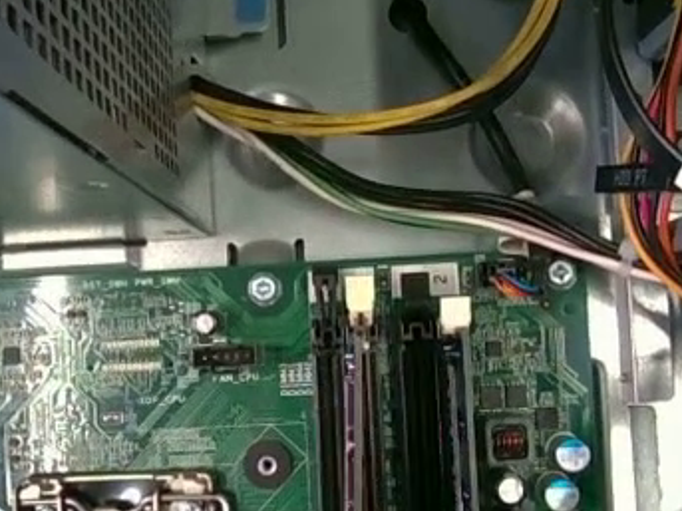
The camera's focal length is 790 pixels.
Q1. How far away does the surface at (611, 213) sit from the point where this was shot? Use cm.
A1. 20.4 centimeters

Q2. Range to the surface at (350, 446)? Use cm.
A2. 18.3 centimeters

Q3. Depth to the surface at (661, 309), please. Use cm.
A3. 19.9 centimeters

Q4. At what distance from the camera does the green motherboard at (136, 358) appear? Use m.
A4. 0.194 meters

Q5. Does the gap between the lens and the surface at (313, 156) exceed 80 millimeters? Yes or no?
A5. Yes

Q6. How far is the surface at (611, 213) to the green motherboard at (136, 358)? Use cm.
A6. 12.5 centimeters

